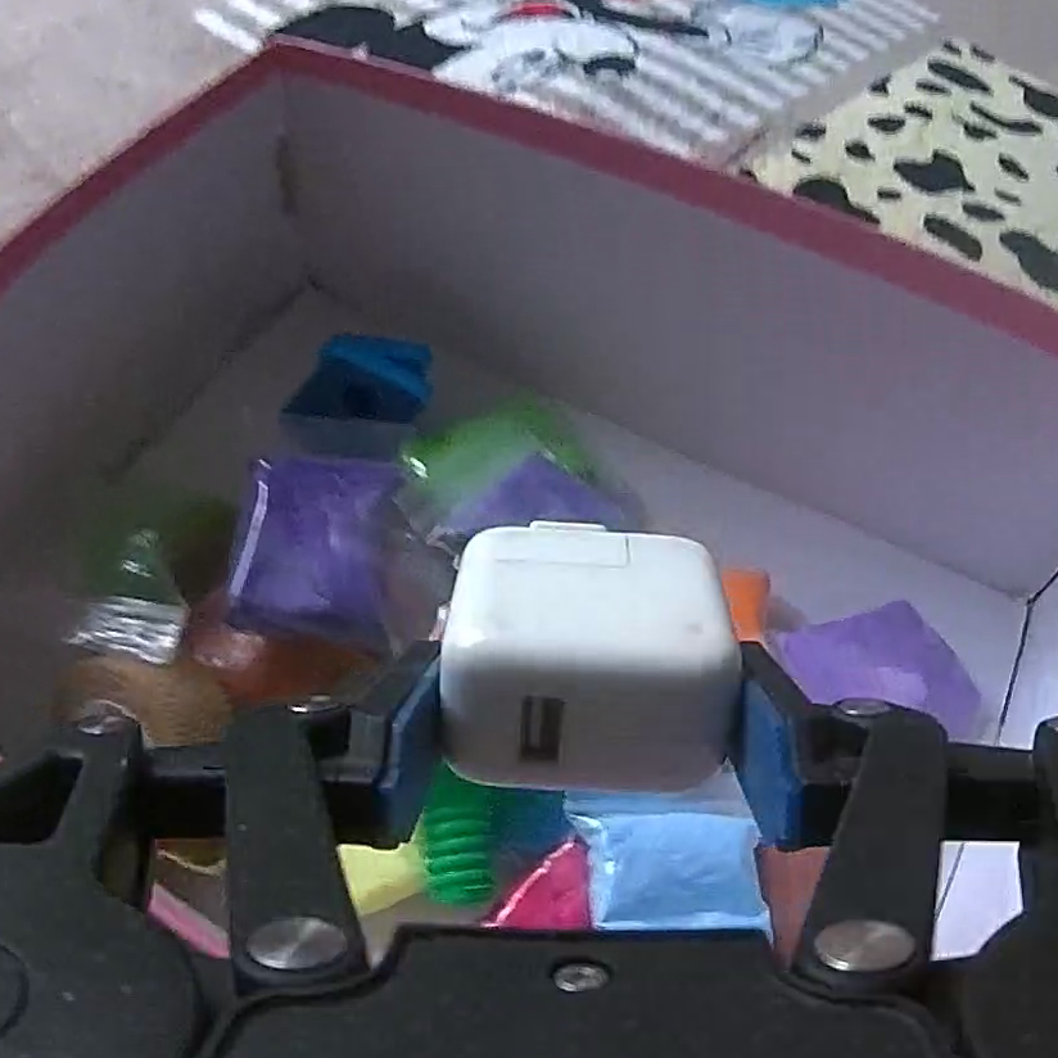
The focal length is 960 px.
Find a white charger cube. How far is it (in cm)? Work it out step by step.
Location: (588, 649)
Opposite edges: (440, 649), (739, 664)
Span in pixels = √((739 - 440)² + (664 - 649)²) = 299 px
Physical span ≈ 3.7 cm
Distance from the camera = focal length · physical span / span in pixels = 960 · 3.7 / 299 = 11.9 cm
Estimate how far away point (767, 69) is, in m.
0.468
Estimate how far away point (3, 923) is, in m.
0.051
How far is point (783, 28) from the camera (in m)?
0.500
